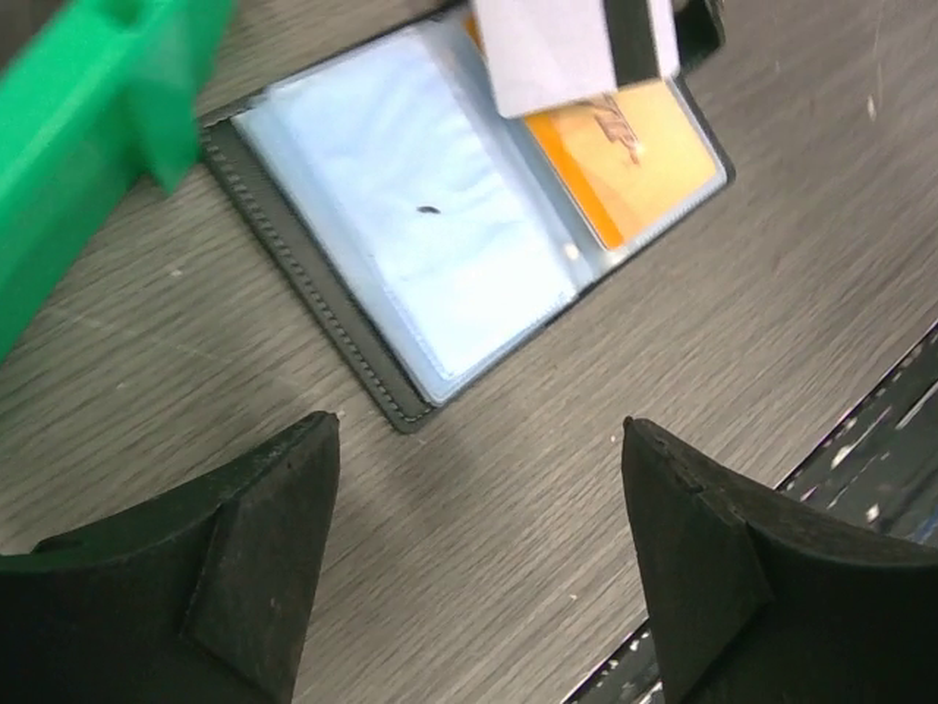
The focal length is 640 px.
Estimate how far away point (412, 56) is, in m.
0.188
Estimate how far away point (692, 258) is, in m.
0.233
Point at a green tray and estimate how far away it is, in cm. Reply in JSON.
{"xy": [81, 121], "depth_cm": 10.0}
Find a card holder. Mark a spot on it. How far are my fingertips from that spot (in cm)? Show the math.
Where the fingertips would meet: pixel (478, 432), depth ≈ 14.9 cm
Card holder: pixel (405, 197), depth ≈ 18.6 cm
Ahead = object depth - fingertip depth = 18.6 - 14.9 = 3.7 cm
Right of the fingertips ≈ -2.2 cm
Down from the fingertips ≈ -6.4 cm
Straight-line distance = sqrt(ahead^2 + right^2 + down^2) = sqrt(3.7^2 + (-2.2)^2 + (-6.4)^2) = 7.7 cm
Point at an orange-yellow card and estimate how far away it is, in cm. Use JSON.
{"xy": [620, 143], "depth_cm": 20.8}
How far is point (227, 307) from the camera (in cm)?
17.4
